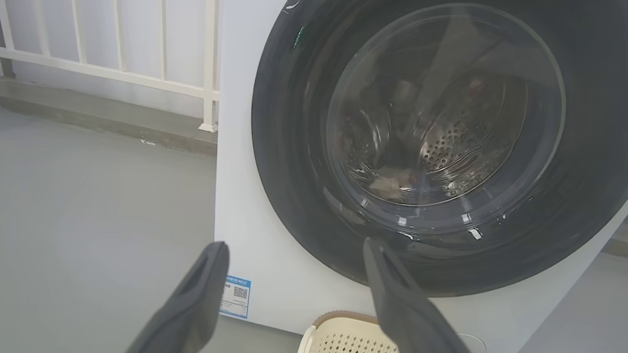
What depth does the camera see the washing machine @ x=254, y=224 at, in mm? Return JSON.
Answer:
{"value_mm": 523}
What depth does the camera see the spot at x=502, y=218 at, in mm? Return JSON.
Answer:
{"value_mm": 449}
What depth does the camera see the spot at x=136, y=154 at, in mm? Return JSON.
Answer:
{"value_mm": 1251}
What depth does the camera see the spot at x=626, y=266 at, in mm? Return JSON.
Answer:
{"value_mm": 1212}
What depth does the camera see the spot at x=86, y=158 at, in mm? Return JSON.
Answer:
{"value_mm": 1167}
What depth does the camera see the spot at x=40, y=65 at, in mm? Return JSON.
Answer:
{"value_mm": 1408}
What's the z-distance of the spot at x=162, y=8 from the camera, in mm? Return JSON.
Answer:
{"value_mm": 1180}
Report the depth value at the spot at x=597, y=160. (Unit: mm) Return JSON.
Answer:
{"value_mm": 390}
